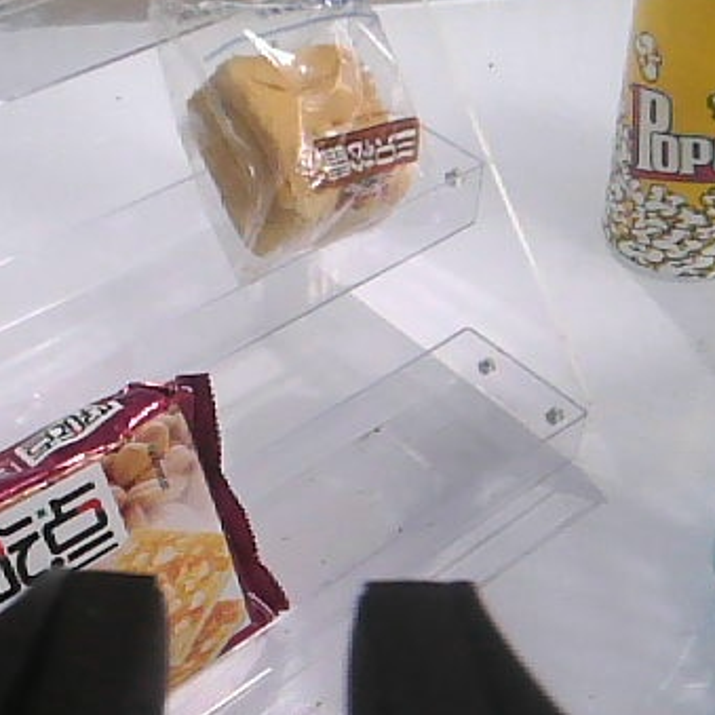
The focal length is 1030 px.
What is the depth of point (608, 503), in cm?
47.7
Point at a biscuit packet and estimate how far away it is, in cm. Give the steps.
Pixel: (298, 125)
Endpoints: (254, 3), (339, 237)
Span in the image = √((339 - 254)² + (237 - 3)²) = 249 px
True span ≈ 9.8 cm
Depth = focal length × true span / span in the image = 1030 × 9.8 / 249 = 40.5 cm
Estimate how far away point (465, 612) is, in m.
0.11
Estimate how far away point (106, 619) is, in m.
0.11
